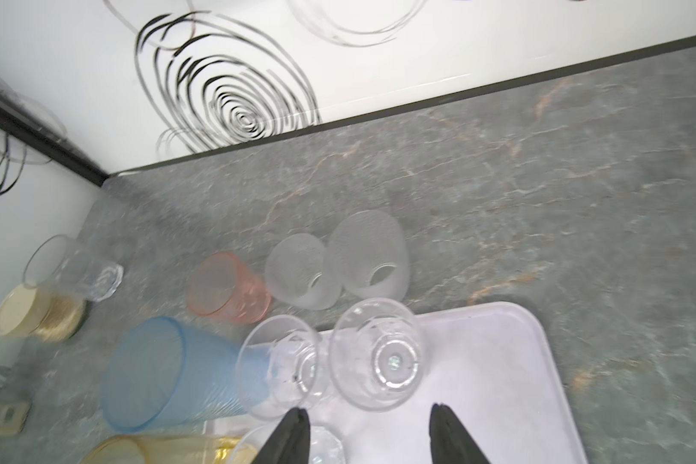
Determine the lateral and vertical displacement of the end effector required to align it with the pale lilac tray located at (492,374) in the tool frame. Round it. In gripper coordinates, pointing the fingers straight at the pale lilac tray located at (492,374) calls for a shift of 0.12 m to the right and 0.14 m down.
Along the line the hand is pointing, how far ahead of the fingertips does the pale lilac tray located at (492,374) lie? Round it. The axial distance from the jaws to the pale lilac tray located at (492,374) is 0.14 m.
